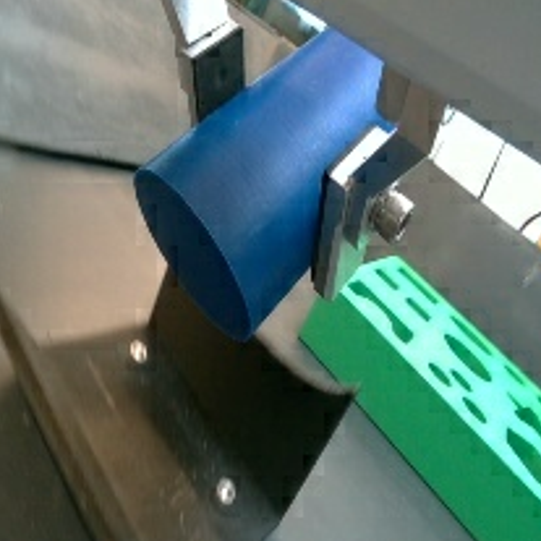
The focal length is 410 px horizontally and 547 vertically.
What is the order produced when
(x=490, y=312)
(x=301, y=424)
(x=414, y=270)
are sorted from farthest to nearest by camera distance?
(x=414, y=270) → (x=490, y=312) → (x=301, y=424)

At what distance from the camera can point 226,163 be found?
114mm

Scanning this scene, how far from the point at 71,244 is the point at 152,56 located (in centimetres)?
23.5

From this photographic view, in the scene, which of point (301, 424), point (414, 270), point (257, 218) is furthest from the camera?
point (414, 270)

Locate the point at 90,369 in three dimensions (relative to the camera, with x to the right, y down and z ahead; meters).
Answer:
(-0.092, 0.038, 0.203)

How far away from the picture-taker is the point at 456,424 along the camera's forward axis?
0.985 feet

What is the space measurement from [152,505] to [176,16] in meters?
0.145

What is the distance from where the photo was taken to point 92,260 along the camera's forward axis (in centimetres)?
27.7

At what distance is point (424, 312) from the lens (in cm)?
43.4

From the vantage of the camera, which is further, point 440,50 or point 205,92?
point 205,92

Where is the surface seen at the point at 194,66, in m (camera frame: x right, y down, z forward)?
(-0.024, -0.048, 0.129)

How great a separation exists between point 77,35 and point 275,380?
31.9cm

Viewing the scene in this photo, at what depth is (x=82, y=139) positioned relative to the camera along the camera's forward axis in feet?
1.178

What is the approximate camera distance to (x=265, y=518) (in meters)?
0.200

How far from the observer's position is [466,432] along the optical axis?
297 mm

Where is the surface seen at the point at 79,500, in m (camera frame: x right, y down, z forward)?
(-0.062, 0.056, 0.128)

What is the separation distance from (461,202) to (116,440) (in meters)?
0.523

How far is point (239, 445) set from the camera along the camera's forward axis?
21.8cm

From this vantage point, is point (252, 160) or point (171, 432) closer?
point (252, 160)

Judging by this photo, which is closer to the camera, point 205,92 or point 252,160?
point 252,160

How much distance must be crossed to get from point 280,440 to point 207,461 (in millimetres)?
38

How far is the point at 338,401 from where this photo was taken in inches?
7.29

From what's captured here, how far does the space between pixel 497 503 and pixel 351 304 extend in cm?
14.7
